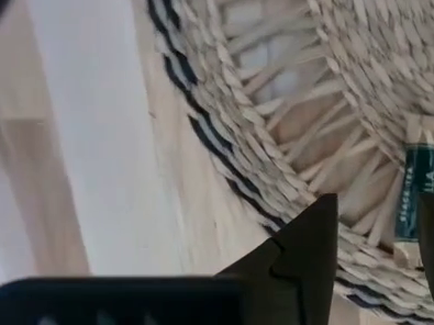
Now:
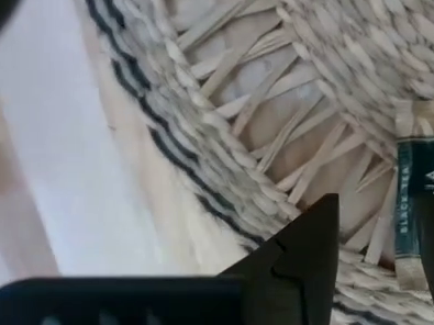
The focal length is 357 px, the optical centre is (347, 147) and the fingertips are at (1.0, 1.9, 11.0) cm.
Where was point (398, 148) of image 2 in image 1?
[406, 152]
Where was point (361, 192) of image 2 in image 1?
[371, 185]
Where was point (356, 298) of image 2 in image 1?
[356, 273]
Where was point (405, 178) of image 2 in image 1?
[409, 176]
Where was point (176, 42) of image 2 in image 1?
[226, 46]
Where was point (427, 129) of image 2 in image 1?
[430, 138]
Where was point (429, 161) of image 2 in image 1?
[429, 164]
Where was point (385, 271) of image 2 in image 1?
[383, 253]
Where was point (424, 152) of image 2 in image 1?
[426, 156]
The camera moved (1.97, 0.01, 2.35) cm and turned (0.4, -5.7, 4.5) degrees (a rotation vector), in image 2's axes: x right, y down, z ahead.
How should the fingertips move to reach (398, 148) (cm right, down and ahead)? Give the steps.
In image 1: (406, 152)
Lens distortion: small
With the camera's turn undone = (406, 152) rotated by (-0.4, 5.7, -4.5) degrees = (444, 148)
Shift in x = 444 - 398 = 46 px
Pixels from centre = 444 - 347 = 97 px
Depth = (focal length · move right - pixels from centre · move ahead) / shift = (357 · 1.97 - 97 · 2.35) / 46 = (703.29 - 227.95) / 46 = 475.34 / 46 = 10.3 cm
Right of the camera = (x - centre x) · depth / focal length = (398 - 347) · 10.3 / 357 = 1.5 cm
Down from the camera = (y - centre y) · depth / focal length = (148 - 147) · 10.3 / 357 = 0.0 cm
From the fingertips = (right, down, depth) - fingertips = (1.5, 0.0, 10.3) - (1.0, 1.9, 11.0) = (0.5, -1.9, -0.7) cm
Between the fingers? no
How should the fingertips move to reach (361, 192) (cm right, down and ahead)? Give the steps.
In image 1: (371, 185)
Lens distortion: small
With the camera's turn undone = (371, 185) rotated by (-0.4, 5.7, -4.5) degrees = (410, 185)
Shift in x = 410 - 361 = 49 px
Pixels from centre = 410 - 347 = 63 px
Depth = (focal length · move right - pixels from centre · move ahead) / shift = (357 · 1.97 - 63 · 2.35) / 49 = (703.29 - 148.05) / 49 = 555.24 / 49 = 11.3 cm
Right of the camera = (x - centre x) · depth / focal length = (361 - 347) · 11.3 / 357 = 0.4 cm
Down from the camera = (y - centre y) · depth / focal length = (192 - 147) · 11.3 / 357 = 1.4 cm
From the fingertips = (right, down, depth) - fingertips = (0.4, 1.4, 11.3) - (1.0, 1.9, 11.0) = (-0.6, -0.5, 0.3) cm
Between the fingers? yes
